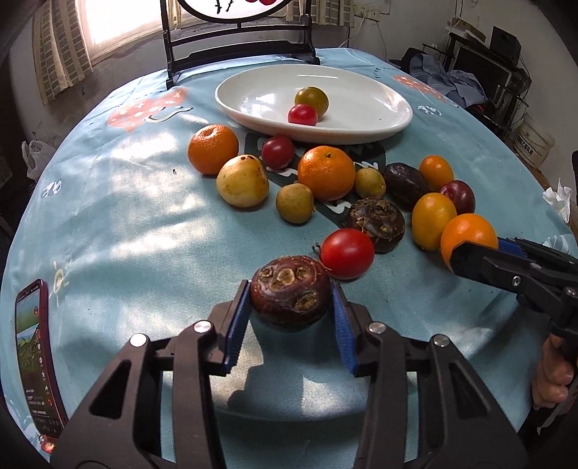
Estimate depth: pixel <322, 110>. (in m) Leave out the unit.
0.219

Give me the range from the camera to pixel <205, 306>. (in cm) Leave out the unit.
12.0

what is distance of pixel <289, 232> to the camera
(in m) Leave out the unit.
0.153

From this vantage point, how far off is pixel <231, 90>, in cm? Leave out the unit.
25.6

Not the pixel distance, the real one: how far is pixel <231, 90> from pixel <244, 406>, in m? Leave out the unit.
0.333

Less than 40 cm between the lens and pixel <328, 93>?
Yes.

